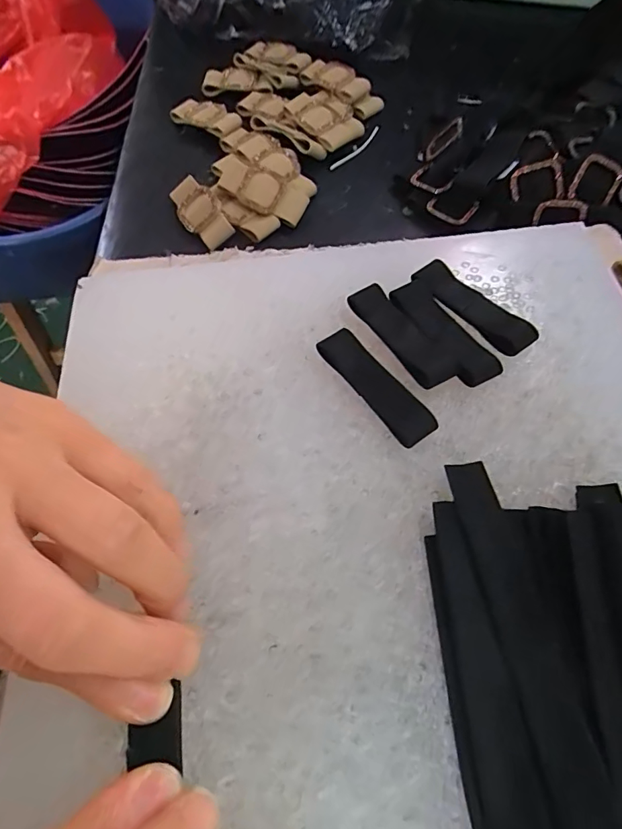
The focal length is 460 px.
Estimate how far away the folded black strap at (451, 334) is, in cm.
20.0
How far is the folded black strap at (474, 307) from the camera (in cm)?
20.6
